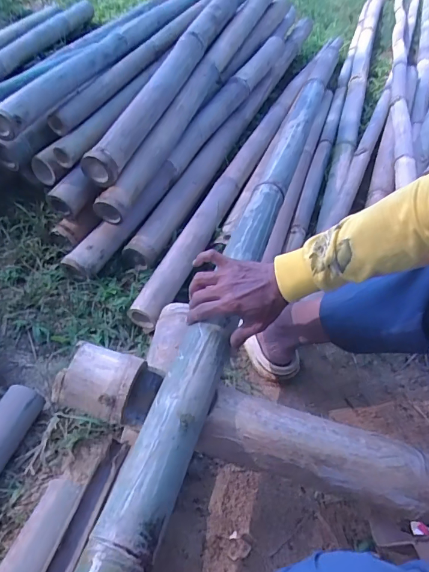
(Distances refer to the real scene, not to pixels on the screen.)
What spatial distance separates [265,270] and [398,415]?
1.367 ft

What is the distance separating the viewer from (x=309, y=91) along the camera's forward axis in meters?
1.11

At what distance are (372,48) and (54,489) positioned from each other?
6.146ft

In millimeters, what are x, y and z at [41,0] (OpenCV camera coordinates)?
(-864, -1421, 1987)

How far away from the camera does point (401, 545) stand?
0.47 m

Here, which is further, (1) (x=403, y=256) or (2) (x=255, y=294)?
(2) (x=255, y=294)

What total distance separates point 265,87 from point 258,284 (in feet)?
3.21

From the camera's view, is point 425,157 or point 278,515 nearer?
point 278,515

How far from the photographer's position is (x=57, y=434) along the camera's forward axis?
0.61 m

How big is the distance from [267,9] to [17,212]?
0.93 metres

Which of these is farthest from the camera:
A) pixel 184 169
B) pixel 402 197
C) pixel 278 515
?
pixel 184 169

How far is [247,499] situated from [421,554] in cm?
24.0

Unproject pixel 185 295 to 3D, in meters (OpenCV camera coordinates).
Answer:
(-0.064, 0.022, 0.873)

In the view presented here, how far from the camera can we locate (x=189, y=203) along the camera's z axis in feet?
3.46

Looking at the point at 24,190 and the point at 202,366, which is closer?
the point at 202,366

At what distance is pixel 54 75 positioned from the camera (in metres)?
0.83

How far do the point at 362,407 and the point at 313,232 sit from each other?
0.43m

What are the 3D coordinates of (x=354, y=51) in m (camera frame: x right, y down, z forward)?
(0.570, -0.957, 1.627)

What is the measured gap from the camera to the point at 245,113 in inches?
47.27

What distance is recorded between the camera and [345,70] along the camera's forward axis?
1479mm

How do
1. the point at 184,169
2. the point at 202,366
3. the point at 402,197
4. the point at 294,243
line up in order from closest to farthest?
the point at 402,197 → the point at 202,366 → the point at 294,243 → the point at 184,169

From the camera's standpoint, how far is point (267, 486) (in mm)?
625

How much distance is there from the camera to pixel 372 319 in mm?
590
